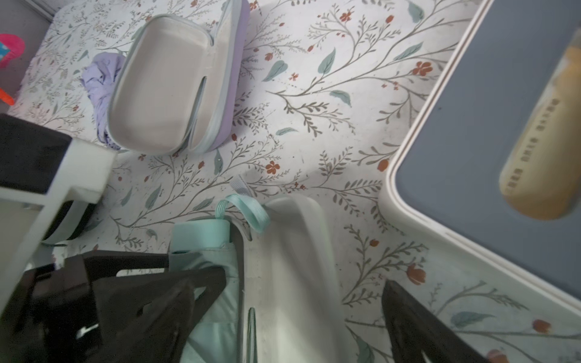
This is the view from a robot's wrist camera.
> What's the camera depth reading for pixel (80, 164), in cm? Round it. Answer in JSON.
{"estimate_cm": 10}
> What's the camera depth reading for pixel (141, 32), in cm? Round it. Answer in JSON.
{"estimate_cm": 26}
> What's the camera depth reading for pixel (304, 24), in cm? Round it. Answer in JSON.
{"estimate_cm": 25}
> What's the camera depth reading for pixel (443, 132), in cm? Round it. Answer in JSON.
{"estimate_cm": 12}
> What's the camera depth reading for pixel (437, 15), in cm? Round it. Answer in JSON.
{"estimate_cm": 20}
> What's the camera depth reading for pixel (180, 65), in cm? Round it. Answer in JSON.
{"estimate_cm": 28}
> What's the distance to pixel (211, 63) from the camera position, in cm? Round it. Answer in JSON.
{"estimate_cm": 27}
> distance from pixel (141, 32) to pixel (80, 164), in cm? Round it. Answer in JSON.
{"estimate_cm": 24}
